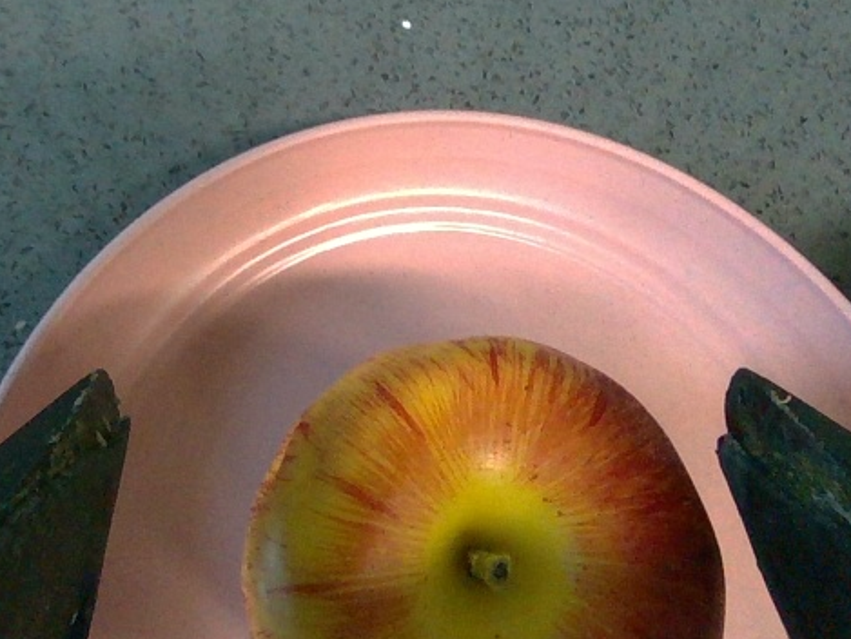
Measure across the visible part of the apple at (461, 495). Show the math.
Actual size ~ 6.4 cm
Endpoints: (258, 495), (697, 495)
Size in the image = 697 - 258 = 439 px
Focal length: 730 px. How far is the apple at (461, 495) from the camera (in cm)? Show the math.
Distance = focal length * actual size / size in the image = 730 * 6.4 / 439 = 10.6 cm
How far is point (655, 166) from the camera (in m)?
0.176
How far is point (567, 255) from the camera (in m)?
0.183
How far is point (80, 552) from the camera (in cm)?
8.7
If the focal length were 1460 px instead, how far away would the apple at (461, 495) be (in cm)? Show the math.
Distance = focal length * actual size / size in the image = 1460 * 6.4 / 439 = 21.3 cm
